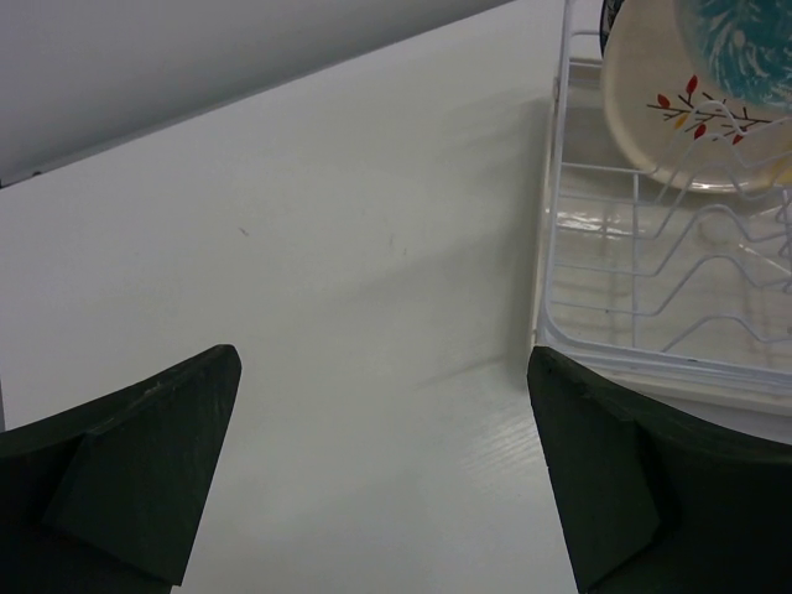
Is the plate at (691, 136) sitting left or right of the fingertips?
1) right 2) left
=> 1
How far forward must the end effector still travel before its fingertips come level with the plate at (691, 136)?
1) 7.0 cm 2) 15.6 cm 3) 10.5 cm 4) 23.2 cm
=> 4
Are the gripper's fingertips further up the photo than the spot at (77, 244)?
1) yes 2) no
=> 2
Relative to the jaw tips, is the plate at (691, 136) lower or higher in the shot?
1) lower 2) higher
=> 2
